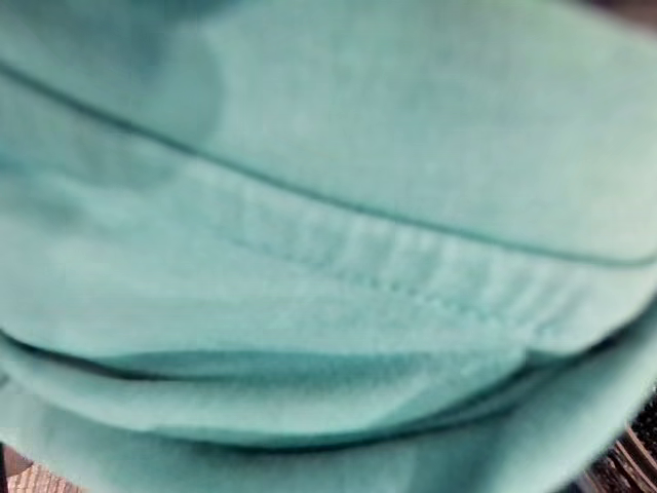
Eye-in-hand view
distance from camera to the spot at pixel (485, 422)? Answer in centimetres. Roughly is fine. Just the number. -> 7
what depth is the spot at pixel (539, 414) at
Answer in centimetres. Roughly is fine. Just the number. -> 7
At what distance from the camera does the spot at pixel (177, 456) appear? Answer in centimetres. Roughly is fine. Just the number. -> 8
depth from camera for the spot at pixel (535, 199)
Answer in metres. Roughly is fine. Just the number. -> 0.06
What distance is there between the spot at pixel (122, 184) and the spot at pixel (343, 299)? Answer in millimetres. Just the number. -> 55
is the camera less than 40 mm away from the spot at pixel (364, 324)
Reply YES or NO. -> NO.
